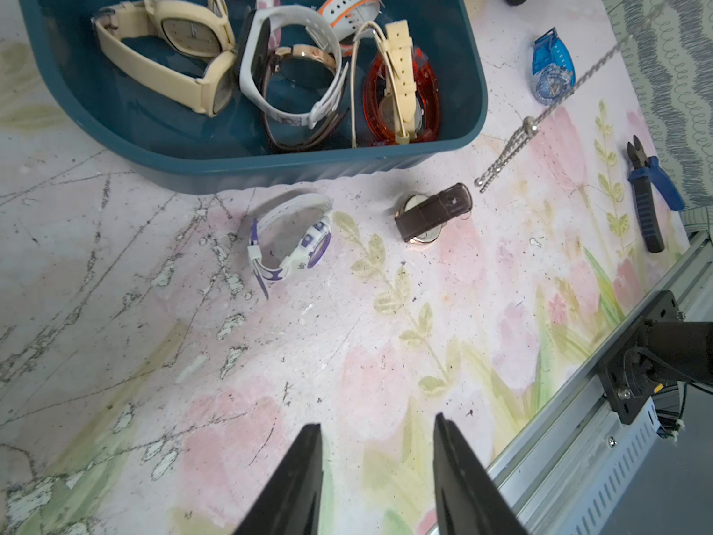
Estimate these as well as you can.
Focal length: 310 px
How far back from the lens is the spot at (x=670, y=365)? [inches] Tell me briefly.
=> 11.8 in.
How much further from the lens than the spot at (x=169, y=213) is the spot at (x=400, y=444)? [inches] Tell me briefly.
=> The spot at (x=400, y=444) is 1.4 in farther back.
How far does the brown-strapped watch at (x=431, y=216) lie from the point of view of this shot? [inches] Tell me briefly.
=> It's 8.9 in away.
